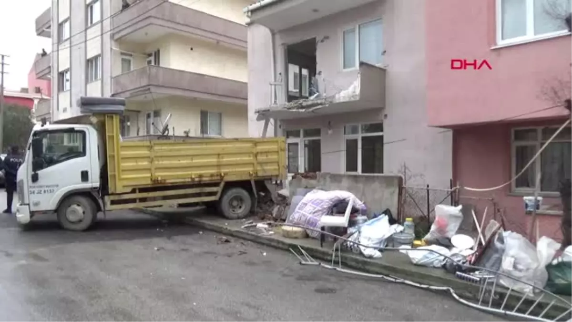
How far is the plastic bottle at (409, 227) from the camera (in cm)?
882.8
